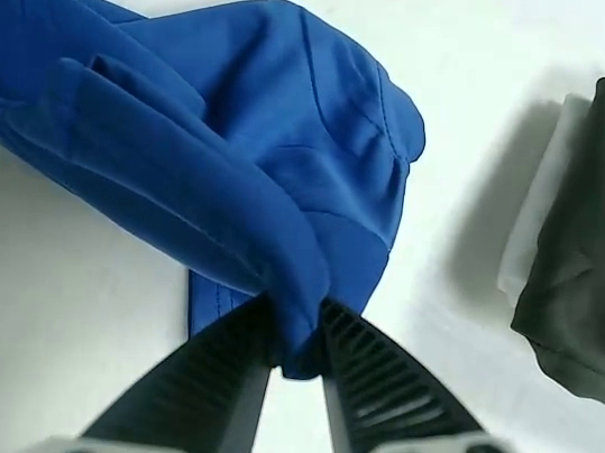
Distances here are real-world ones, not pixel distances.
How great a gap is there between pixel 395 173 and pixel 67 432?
0.170 metres

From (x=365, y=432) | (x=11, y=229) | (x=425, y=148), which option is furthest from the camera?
(x=425, y=148)

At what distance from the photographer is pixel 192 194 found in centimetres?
13.8

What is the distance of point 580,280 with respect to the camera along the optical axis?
199 mm

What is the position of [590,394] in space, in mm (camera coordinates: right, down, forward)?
(111, 64, 190)

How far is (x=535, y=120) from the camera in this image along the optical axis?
0.893 ft

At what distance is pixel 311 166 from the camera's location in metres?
0.207

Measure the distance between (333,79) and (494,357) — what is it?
6.03 inches

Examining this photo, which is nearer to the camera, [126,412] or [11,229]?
[126,412]

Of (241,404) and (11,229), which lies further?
(11,229)

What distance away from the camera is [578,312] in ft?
0.641

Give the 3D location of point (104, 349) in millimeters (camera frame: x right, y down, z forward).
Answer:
(-80, 50, 211)

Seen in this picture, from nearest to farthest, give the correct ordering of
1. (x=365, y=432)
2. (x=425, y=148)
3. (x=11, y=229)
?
(x=365, y=432)
(x=11, y=229)
(x=425, y=148)

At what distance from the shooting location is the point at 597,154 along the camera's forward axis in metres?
0.225

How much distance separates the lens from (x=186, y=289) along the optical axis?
0.221 m

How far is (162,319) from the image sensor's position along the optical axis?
0.217 m

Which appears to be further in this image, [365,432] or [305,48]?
[305,48]

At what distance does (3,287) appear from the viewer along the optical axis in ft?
0.680

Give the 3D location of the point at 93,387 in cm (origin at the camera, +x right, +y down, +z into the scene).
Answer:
(-8.3, 6.5, 20.7)

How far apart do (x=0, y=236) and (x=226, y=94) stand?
10.7cm

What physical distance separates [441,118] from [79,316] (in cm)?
19.4

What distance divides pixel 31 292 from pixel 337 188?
0.129 m

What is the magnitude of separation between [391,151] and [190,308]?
111 millimetres
